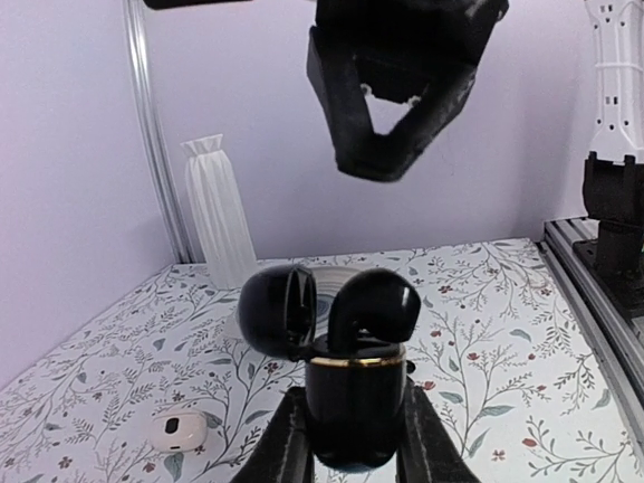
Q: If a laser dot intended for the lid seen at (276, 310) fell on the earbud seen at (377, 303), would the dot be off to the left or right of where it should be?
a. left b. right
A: b
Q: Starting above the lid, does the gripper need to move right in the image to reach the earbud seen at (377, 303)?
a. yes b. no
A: a
